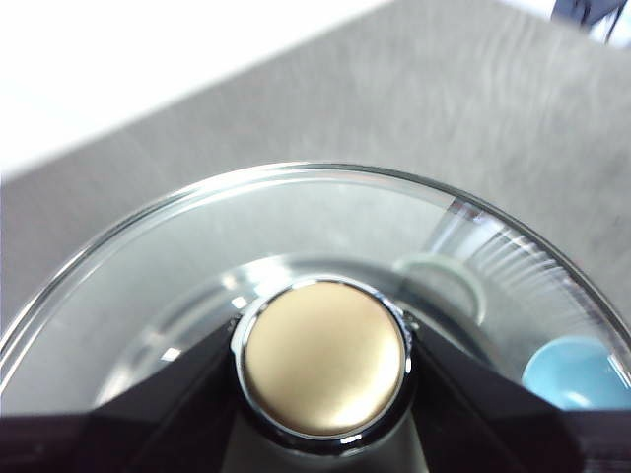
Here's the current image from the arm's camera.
Prompt: Tell me: the spot at pixel [46, 35] or the spot at pixel [335, 441], which is nearer the camera? Reply in plain English.
Response: For the spot at pixel [46, 35] versus the spot at pixel [335, 441], closer to the camera is the spot at pixel [335, 441].

Prompt: Please estimate how far the spot at pixel [427, 97] lies from the spot at pixel [386, 345]. Give it in m. Reply in plain English.
Response: Taking depth into account, the spot at pixel [427, 97] and the spot at pixel [386, 345] are 0.632 metres apart.

Prompt: How much greater is the camera distance to the spot at pixel [539, 22] than to the spot at pixel [427, 97] in m? Reply in plain English.
Response: The depth of the spot at pixel [539, 22] exceeds that of the spot at pixel [427, 97] by 0.140 metres.

